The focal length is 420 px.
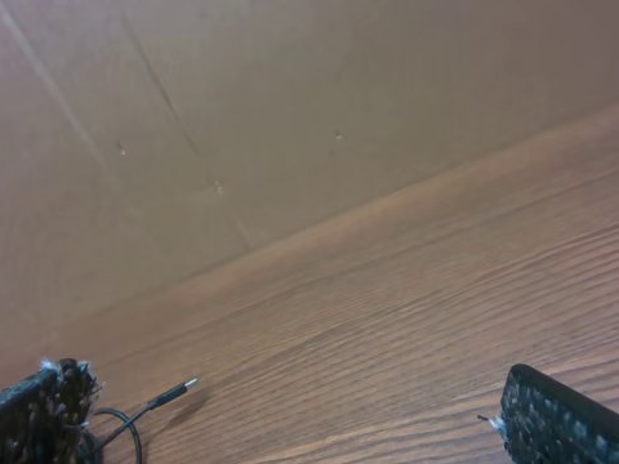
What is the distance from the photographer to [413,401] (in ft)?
0.990

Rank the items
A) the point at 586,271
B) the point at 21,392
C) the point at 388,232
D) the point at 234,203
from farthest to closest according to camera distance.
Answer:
the point at 234,203, the point at 388,232, the point at 586,271, the point at 21,392

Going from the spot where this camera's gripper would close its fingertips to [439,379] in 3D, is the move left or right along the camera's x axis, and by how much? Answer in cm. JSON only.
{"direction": "right", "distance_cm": 9.7}

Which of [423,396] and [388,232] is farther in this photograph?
[388,232]

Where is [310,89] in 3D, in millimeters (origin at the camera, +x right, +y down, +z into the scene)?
(1, -192, 564)

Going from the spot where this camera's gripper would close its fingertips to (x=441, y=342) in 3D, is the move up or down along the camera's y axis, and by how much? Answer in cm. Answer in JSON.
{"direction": "down", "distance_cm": 5.4}

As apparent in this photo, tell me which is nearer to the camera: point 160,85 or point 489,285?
point 489,285

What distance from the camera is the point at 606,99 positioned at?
572 mm

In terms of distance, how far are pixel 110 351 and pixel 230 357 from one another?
0.779ft

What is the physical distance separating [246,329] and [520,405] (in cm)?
41.1

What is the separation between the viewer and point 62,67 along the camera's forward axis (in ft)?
1.802

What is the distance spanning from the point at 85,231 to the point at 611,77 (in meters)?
0.789

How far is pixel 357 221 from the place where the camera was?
0.597 m

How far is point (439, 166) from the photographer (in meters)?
0.609

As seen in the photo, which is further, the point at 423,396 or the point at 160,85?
the point at 160,85

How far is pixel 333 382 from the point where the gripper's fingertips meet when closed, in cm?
27.3

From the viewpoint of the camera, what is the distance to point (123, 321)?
0.644 metres

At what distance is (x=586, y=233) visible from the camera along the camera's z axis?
0.375m

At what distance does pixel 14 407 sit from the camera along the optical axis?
0.229ft

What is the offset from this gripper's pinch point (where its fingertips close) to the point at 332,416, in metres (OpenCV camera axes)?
(0.019, 0.107, 0.225)

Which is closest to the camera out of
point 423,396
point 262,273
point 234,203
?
point 423,396

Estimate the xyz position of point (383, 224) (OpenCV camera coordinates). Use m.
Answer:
(0.097, -0.009, 0.553)

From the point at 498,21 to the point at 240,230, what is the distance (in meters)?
0.453

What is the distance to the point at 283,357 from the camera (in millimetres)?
406

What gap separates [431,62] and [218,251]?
0.413 m

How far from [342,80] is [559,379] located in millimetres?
432

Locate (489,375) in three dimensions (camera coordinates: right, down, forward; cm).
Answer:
(12.6, 10.1, 29.4)
